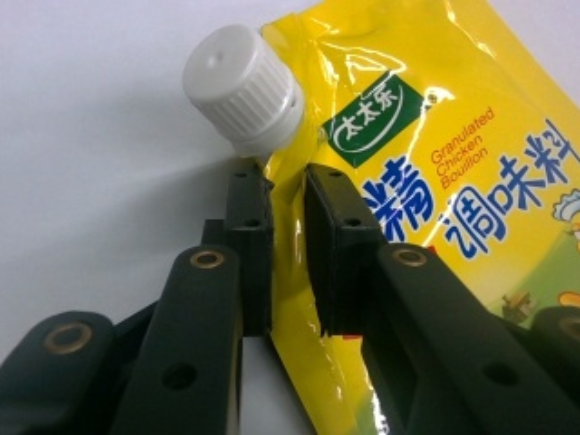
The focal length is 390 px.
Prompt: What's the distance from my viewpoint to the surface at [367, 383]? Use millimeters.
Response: 97mm

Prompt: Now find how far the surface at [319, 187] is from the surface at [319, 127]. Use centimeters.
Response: 2.5cm

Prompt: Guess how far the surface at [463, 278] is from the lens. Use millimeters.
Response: 115mm

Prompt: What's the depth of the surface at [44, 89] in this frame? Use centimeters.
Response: 9.9cm

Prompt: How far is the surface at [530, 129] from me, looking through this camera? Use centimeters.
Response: 13.8cm

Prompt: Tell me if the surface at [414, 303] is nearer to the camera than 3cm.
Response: no

